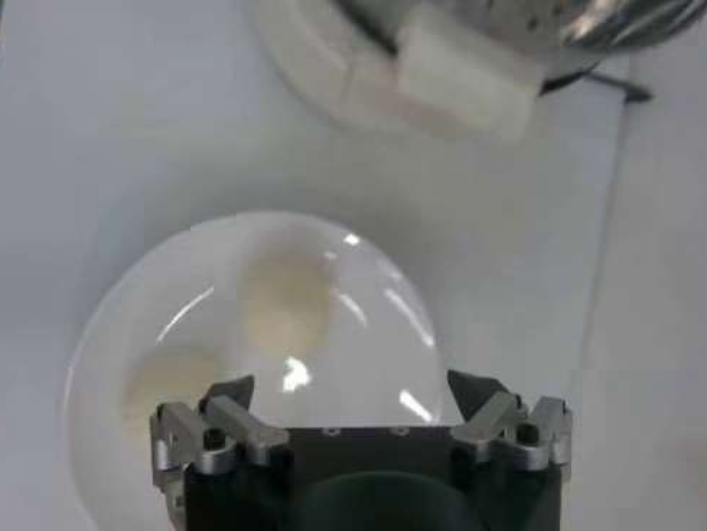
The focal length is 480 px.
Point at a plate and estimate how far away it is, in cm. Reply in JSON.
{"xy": [100, 375], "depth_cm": 35.7}
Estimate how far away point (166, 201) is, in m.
0.381
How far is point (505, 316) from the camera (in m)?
0.491
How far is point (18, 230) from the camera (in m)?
0.349
